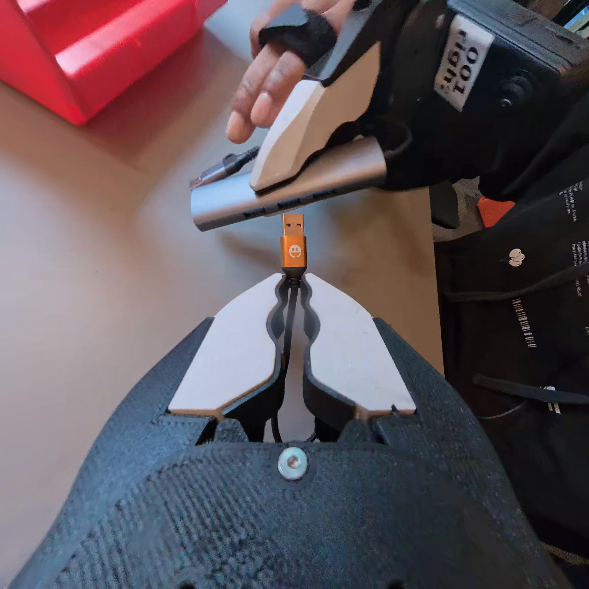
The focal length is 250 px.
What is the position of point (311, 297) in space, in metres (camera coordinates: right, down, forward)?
(0.007, 0.001, 0.106)

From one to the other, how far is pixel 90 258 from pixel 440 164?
39.9cm

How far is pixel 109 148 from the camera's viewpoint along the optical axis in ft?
0.641

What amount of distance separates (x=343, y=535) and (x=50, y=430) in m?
0.188

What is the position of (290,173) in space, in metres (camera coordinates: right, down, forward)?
(-0.002, -0.064, 0.130)

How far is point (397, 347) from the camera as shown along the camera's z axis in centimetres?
8.2

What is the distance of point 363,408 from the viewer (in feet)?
0.210

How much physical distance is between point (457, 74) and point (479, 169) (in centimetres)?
24.1

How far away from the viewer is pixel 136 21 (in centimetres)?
17.0

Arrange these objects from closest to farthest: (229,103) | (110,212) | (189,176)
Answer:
1. (110,212)
2. (189,176)
3. (229,103)

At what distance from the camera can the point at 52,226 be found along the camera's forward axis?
169 millimetres

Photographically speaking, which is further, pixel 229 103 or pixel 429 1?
pixel 229 103

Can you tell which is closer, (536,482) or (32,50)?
(32,50)

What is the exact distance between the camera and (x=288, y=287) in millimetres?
142

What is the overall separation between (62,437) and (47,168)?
181 mm

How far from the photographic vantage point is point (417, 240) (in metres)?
0.315

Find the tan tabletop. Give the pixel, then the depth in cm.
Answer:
(79,255), 17.1 cm

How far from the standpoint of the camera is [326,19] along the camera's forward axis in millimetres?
120

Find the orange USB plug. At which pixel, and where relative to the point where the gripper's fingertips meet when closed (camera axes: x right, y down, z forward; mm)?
(293, 247), offset (0, -18, -5)
